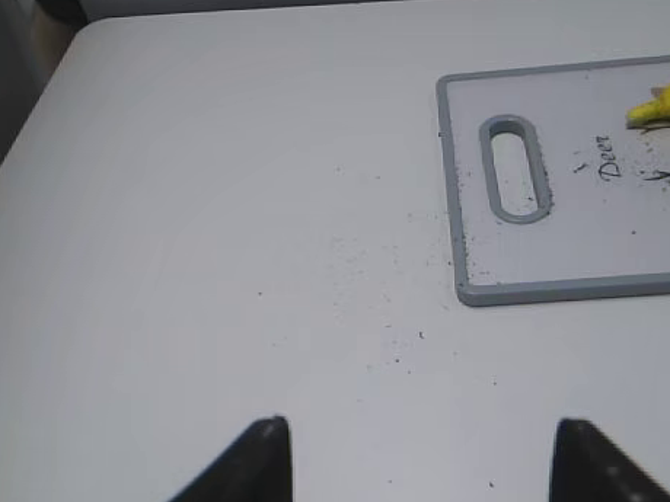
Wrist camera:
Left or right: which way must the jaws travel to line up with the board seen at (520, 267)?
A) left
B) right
B

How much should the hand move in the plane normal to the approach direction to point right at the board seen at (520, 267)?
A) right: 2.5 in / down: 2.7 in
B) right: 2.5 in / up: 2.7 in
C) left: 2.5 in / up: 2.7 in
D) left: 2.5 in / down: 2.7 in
A

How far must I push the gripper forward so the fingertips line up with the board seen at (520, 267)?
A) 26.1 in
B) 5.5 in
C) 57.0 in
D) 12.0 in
D

